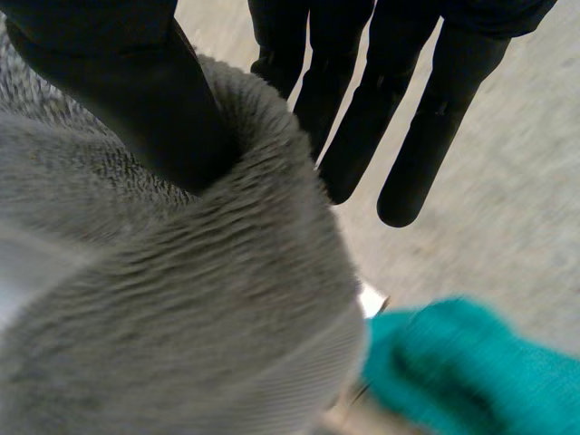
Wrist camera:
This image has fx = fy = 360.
camera depth of the surface at (x=552, y=73): 46 cm.
nearest pick (the surface at (x=499, y=140), the surface at (x=360, y=234)): The surface at (x=499, y=140).
the surface at (x=555, y=78) depth estimate: 46 cm.
real distance the surface at (x=555, y=78) to the surface at (x=564, y=279): 29 cm.
3D distance between the surface at (x=360, y=234) and the surface at (x=552, y=73): 35 cm.
the surface at (x=537, y=142) distance from the surface at (x=499, y=140): 5 cm.
